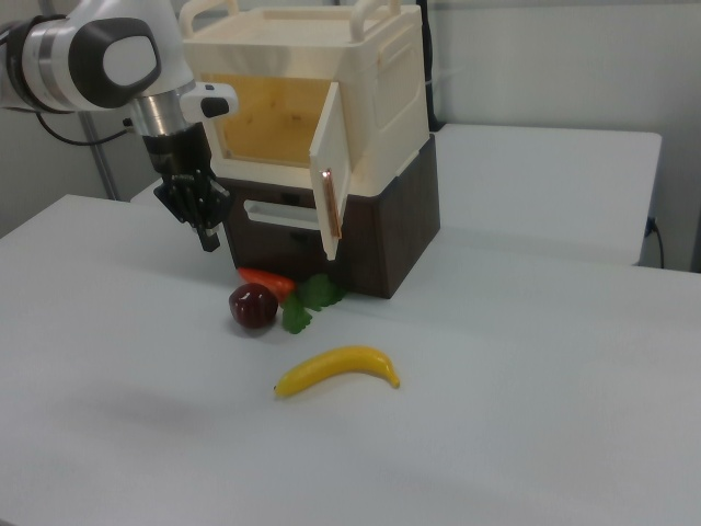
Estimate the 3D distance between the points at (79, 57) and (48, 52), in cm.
3.8
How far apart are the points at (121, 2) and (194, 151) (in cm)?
18.8
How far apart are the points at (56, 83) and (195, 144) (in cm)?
18.1
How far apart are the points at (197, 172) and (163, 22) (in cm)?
18.2
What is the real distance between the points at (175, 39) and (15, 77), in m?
0.18
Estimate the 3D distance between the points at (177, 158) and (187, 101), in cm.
7.2
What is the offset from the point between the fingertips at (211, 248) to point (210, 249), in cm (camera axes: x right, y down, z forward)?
0.1, 0.2, -1.2
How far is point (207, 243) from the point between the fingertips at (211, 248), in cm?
1.9
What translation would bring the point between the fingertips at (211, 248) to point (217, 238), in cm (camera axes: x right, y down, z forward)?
1.0, -1.3, -1.4
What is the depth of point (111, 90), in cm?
69.1
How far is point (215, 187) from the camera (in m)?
0.85
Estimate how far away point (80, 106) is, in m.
0.71
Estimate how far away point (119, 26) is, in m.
0.69
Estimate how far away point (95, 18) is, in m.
0.69
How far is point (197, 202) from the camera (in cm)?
86.6
